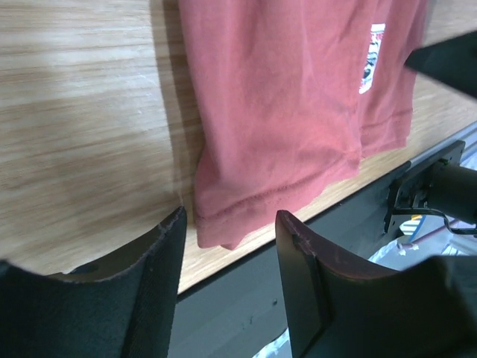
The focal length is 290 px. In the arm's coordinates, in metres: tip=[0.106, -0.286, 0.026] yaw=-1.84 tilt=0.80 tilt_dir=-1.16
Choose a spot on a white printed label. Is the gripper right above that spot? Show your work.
White printed label: at (378, 27)
Going straight down, the gripper lands at: (228, 213)
Error right in the picture ≈ 0.119 m
Error up in the picture ≈ 0.093 m
Picture right, in the arm's axes = (cos(yaw), sin(yaw)) = (cos(-1.84), sin(-1.84)) = (-0.266, -0.964)
Picture up, in the arm's axes = (-sin(yaw), cos(yaw)) = (0.964, -0.266)
Move = error right · picture right + error up · picture up = 0.119 · (-0.266, -0.964) + 0.093 · (0.964, -0.266) = (0.058, -0.139) m
Goal = tip + move = (0.106, -0.286) + (0.058, -0.139) = (0.164, -0.425) m
Distance to move = √(0.058² + (-0.139)²) = 0.151 m
Lined up (within 0.02 m)? 0.151 ≥ 0.02, so no
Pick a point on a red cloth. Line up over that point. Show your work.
Red cloth: at (277, 65)
Going straight down, the gripper lands at: (228, 213)
Error right in the picture ≈ 0.027 m
Error up in the picture ≈ 0.072 m
Picture right, in the arm's axes = (cos(yaw), sin(yaw)) = (cos(-1.84), sin(-1.84)) = (-0.266, -0.964)
Picture up, in the arm's axes = (-sin(yaw), cos(yaw)) = (0.964, -0.266)
Move = error right · picture right + error up · picture up = 0.027 · (-0.266, -0.964) + 0.072 · (0.964, -0.266) = (0.062, -0.045) m
Goal = tip + move = (0.106, -0.286) + (0.062, -0.045) = (0.168, -0.331) m
Distance to move = √(0.062² + (-0.045)²) = 0.077 m
Lined up to begin with (within 0.02 m)? 0.077 ≥ 0.02, so no
